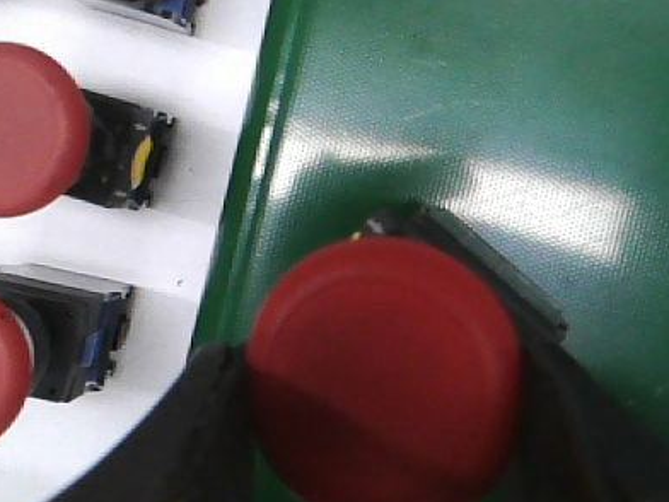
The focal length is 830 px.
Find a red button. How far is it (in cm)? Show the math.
Position in the image: (384, 359)
Opposite edges: (253, 385), (519, 385)
Apparent span = 519 - 253 = 266 px
True span: about 3.7 cm
Depth = focal length * true span / apparent span = 830 * 3.7 / 266 = 11.5 cm
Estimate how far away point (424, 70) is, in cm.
18.5
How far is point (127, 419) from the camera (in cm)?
25.8
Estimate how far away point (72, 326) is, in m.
0.219
